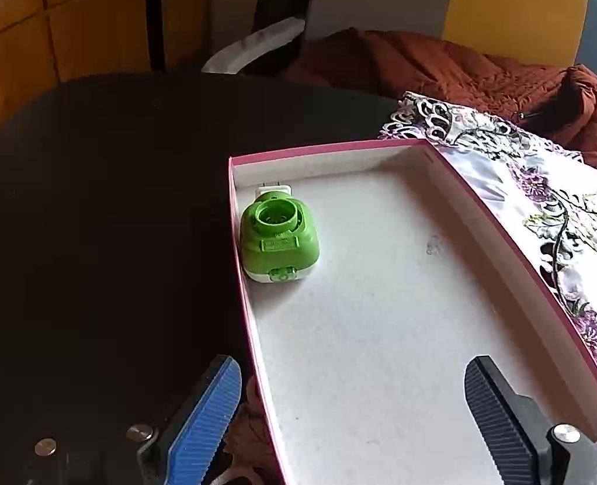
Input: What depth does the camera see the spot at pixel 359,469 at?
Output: approx. 0.153 meters
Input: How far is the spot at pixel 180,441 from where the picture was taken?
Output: approx. 0.073 meters
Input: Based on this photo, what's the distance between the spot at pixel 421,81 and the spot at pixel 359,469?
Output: approx. 0.655 meters
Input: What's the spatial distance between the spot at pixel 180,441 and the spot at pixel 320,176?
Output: approx. 0.274 meters
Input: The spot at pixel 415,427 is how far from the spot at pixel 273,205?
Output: approx. 0.161 meters
